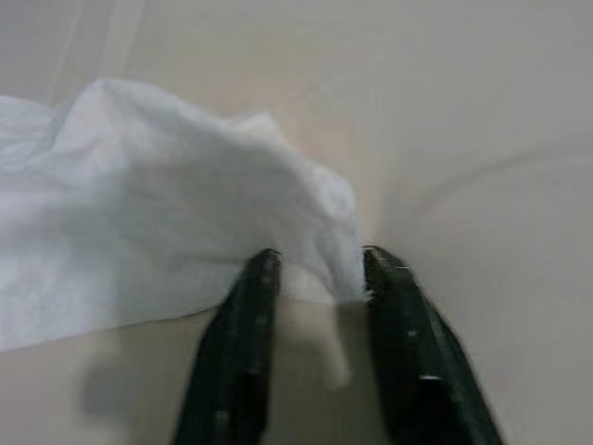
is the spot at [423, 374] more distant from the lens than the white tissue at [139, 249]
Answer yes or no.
no
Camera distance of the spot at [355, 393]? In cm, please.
9.1 centimeters
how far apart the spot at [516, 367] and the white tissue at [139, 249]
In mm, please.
101 millimeters
